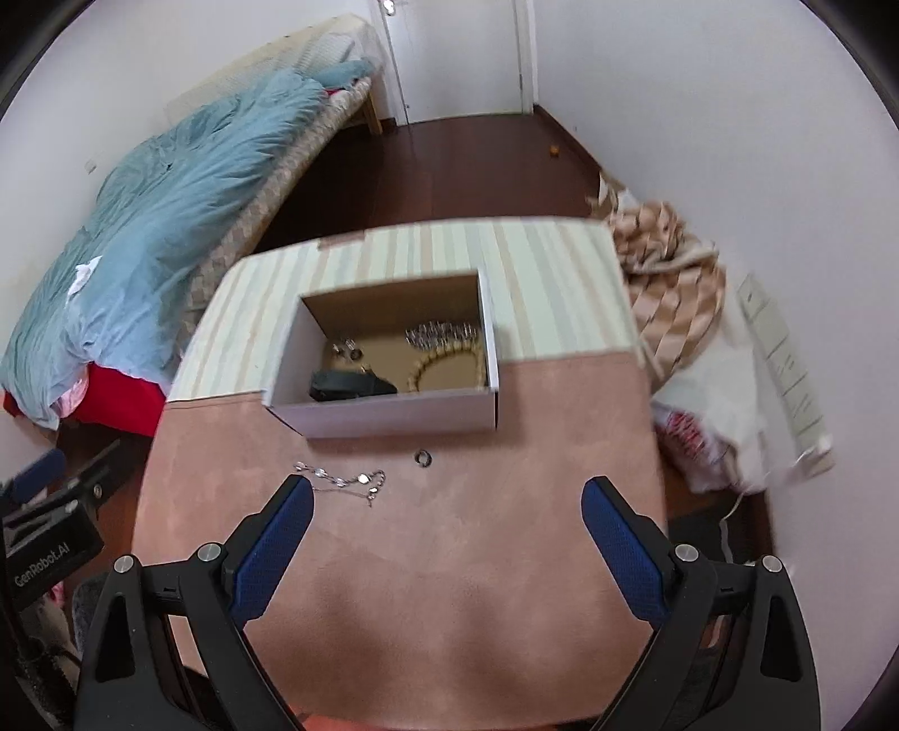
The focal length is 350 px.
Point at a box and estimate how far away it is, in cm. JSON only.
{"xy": [376, 315], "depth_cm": 33.4}
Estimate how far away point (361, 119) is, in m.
1.809
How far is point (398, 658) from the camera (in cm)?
20.3
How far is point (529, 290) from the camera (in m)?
0.364
